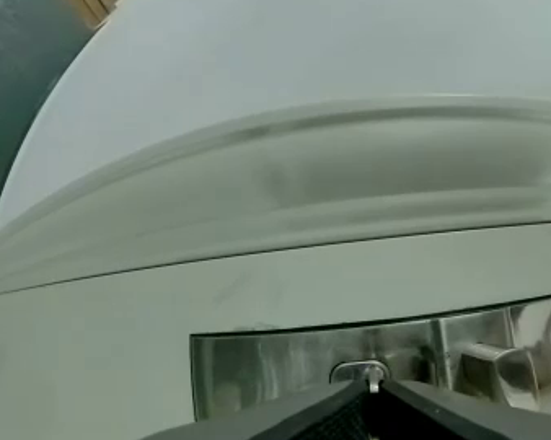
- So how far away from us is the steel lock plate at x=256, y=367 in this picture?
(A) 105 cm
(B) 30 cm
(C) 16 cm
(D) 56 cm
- (C)
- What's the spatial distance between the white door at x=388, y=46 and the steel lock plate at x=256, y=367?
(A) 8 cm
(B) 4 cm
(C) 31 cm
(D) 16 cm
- (C)
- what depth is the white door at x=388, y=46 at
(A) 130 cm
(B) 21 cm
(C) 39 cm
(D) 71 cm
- (B)
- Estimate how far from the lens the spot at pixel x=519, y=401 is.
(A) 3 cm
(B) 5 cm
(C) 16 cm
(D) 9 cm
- (B)
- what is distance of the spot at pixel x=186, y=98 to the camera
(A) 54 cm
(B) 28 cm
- (B)
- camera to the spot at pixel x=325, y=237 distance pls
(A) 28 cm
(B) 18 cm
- (B)
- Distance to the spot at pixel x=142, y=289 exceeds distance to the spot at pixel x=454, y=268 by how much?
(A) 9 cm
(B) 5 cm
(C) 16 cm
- (A)
